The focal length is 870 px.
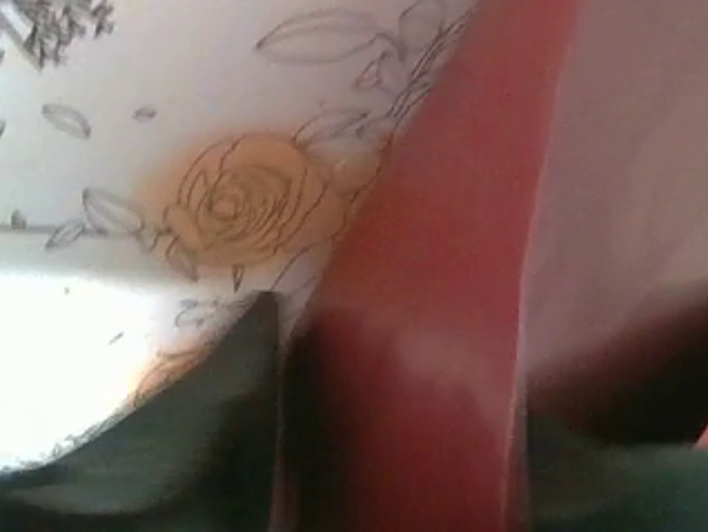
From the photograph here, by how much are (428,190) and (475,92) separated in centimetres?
1.8

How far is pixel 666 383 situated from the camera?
26.2cm

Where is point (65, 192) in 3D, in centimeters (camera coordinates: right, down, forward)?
(-4.3, -1.1, 12.8)

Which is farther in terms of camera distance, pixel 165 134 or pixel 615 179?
pixel 615 179

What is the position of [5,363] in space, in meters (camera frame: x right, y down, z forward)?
(-0.056, 0.016, 0.141)

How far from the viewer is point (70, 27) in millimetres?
114

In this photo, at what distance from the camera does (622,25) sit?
0.165 meters

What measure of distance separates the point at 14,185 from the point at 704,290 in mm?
187

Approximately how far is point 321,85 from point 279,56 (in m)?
0.010

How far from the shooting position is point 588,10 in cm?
15.8

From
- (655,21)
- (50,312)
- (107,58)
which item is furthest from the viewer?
(655,21)

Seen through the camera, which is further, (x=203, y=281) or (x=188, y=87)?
(x=203, y=281)

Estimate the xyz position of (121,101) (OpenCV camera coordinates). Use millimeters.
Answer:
(-34, -24, 124)

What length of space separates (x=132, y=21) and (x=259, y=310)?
52mm

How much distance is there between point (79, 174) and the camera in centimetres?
12.7

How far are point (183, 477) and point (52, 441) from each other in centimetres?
9.1

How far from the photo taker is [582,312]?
217 millimetres

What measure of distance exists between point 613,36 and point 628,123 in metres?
0.024

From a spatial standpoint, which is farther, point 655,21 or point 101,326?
point 655,21

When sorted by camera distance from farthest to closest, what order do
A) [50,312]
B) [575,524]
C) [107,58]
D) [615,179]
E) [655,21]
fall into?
[615,179]
[655,21]
[50,312]
[107,58]
[575,524]

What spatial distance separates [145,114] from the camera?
0.127 metres

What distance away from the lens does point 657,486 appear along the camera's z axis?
1.35 inches

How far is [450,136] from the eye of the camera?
14.5cm
